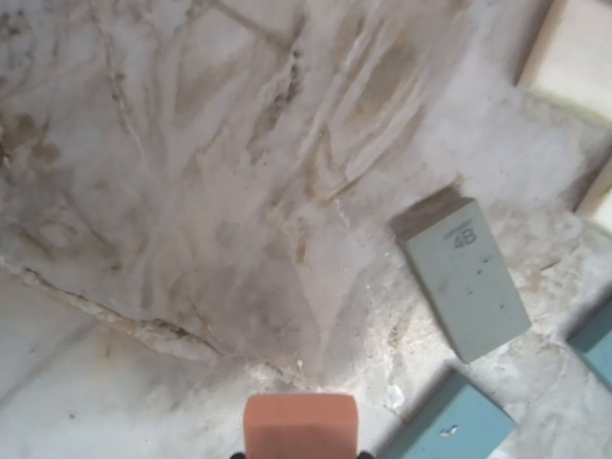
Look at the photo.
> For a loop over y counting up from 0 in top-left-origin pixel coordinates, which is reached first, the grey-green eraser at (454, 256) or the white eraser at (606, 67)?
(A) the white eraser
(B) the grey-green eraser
(A) the white eraser
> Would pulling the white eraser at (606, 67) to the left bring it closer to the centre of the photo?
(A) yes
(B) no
(A) yes
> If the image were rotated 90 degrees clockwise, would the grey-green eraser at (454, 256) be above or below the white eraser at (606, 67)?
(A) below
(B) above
(B) above
